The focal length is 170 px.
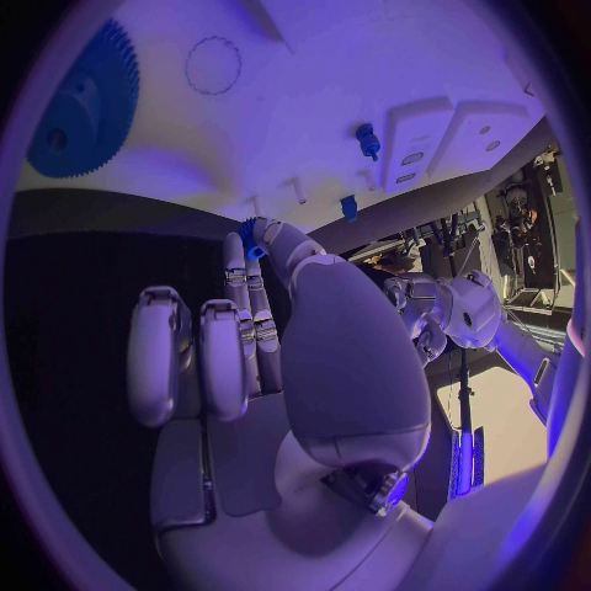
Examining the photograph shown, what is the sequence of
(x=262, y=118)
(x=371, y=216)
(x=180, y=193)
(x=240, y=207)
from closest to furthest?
(x=262, y=118) → (x=180, y=193) → (x=240, y=207) → (x=371, y=216)

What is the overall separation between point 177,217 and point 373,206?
0.923 feet

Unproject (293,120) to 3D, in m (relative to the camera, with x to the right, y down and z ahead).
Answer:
(0.002, -0.082, 0.077)

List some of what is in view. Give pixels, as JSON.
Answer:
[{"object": "blue gear", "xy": [80, 105]}]

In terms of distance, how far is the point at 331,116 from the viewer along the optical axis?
3.10 inches

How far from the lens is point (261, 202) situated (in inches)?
6.07

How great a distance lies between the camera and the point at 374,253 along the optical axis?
142.5 centimetres

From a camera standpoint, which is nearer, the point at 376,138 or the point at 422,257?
the point at 376,138

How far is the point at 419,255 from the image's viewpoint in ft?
3.828

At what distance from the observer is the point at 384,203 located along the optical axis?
0.802 ft

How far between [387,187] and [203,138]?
197 mm

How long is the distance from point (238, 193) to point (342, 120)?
9.4cm

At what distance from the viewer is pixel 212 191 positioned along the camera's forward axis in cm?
11.2

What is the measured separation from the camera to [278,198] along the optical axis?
15.8 cm

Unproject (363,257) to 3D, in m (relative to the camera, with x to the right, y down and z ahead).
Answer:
(0.688, -0.278, 1.470)

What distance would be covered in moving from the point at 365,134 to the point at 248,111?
80 millimetres

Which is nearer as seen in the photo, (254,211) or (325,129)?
(325,129)

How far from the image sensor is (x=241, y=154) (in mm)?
91
